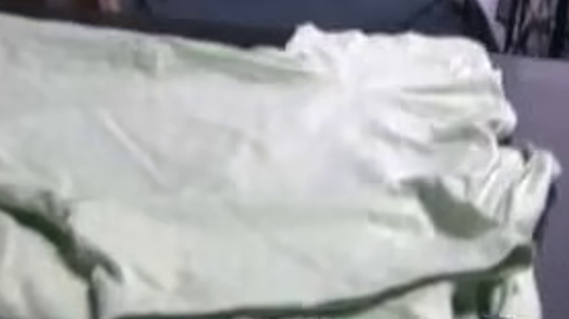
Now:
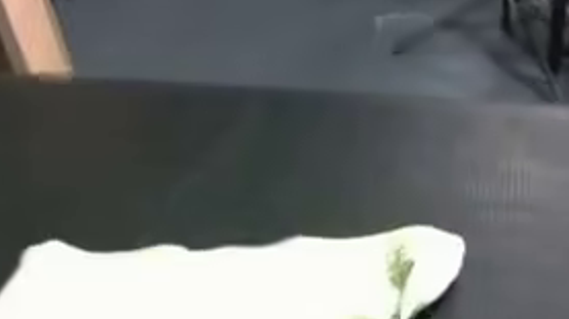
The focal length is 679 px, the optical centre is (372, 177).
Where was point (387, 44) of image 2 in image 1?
hidden
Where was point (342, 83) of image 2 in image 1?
hidden
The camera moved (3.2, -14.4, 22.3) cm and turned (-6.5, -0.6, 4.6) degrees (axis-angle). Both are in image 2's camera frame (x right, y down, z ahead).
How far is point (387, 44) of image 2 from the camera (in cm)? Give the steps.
Same point in image 1: hidden, so can't triangulate
Estimated depth: about 238.4 cm
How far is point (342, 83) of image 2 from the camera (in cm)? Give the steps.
Same point in image 1: hidden, so can't triangulate
Estimated depth: about 215.6 cm
